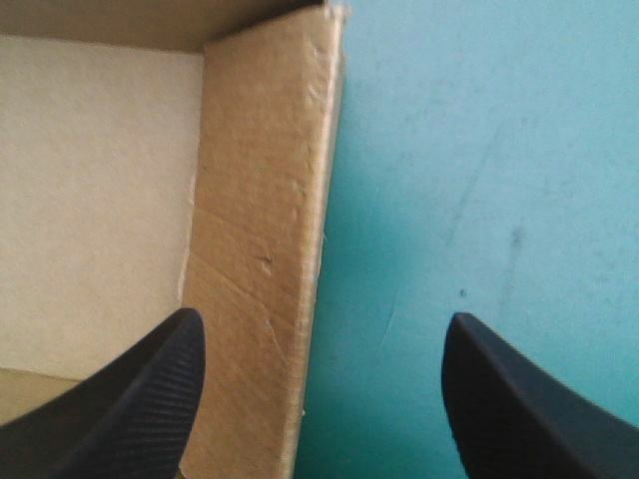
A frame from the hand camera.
### What distance along the pointing axis separates the jaws from the box near [165, 165]? Write numbers in words.
fourteen centimetres

### Give the horizontal offset in the image from the fingertips to the box near [165, 165]. Write numbers in words.
eight centimetres to the left

